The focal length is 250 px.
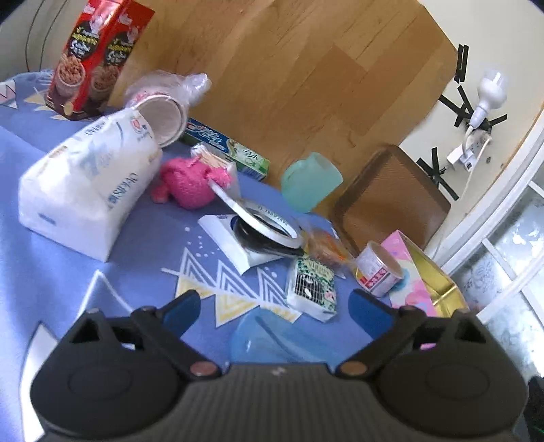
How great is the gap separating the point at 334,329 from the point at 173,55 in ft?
1.77

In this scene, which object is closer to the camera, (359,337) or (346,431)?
(346,431)

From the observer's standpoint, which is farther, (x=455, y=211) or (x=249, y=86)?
(x=455, y=211)

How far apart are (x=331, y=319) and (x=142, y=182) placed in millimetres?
251

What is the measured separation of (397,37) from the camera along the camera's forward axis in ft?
1.20

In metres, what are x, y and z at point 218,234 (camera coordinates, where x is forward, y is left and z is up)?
(0.264, 0.063, -0.003)

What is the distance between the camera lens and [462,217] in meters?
0.70

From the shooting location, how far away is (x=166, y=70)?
1.273ft

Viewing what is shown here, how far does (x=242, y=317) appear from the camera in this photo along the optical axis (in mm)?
211

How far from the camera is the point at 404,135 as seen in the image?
0.51m

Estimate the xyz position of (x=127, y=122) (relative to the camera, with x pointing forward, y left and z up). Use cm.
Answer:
(17.8, 13.2, 9.7)

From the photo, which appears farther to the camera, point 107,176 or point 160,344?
point 107,176

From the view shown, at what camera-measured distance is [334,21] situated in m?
0.35

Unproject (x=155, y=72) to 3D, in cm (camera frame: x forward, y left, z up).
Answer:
(33.6, 21.3, 27.8)

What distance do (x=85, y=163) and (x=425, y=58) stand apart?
24.81 inches

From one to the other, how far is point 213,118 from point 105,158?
35.1 cm

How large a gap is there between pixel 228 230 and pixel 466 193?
0.78 m

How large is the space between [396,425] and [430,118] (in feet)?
2.16

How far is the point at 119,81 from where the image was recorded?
0.38m

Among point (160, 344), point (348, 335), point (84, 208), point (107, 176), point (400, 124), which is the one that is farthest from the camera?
point (400, 124)

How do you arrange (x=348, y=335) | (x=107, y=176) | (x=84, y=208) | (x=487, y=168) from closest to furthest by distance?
(x=84, y=208), (x=107, y=176), (x=348, y=335), (x=487, y=168)

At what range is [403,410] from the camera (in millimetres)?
40

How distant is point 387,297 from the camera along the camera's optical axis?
41.6 cm
